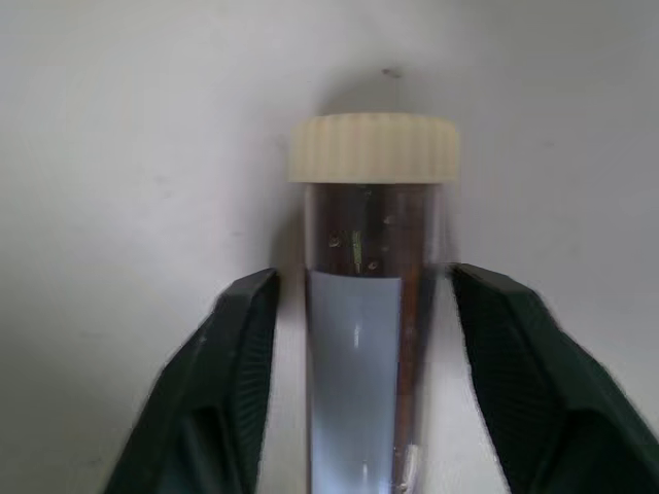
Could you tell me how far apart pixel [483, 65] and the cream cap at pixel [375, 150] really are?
4 cm
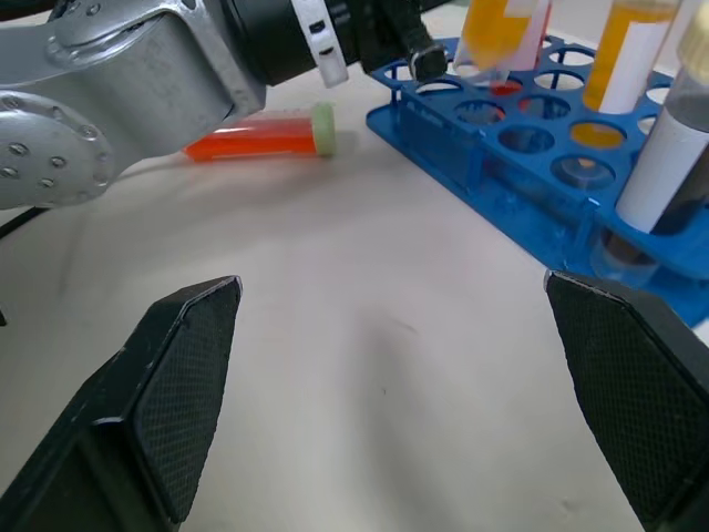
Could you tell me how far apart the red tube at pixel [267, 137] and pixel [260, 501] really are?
21 cm
